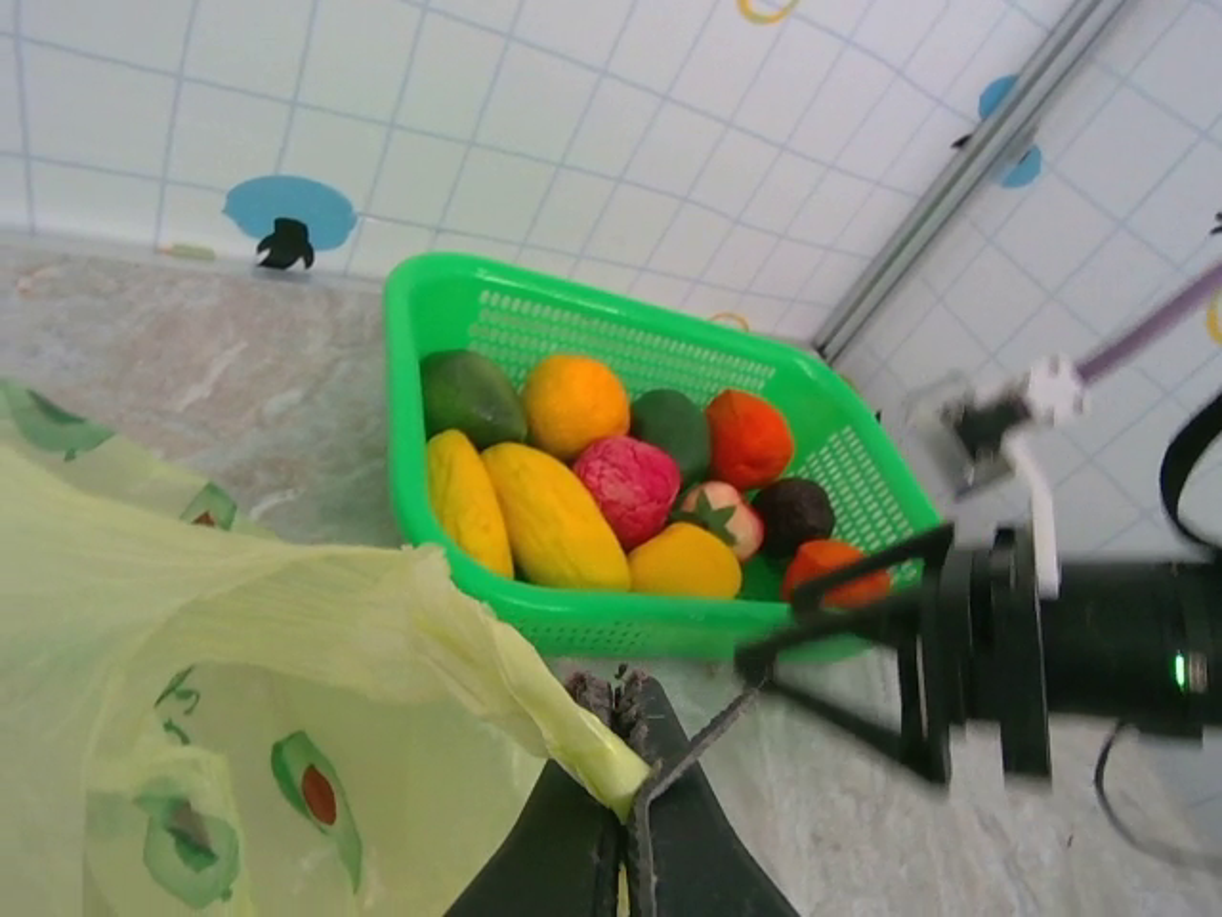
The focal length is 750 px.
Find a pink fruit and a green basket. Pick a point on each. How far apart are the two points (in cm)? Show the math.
Pink fruit: pixel (631, 476), depth: about 44.8 cm
Green basket: pixel (510, 314), depth: about 49.4 cm
Offset across the image: about 13.2 cm
Depth offset = 49.4 - 44.8 = 4.6 cm
Distance = sqrt(offset across the image^2 + depth offset^2) = sqrt(13.2^2 + 4.6^2) = 14.0 cm
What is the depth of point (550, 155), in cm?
59.7
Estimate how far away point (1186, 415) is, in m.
0.647
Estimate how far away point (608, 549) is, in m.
0.410
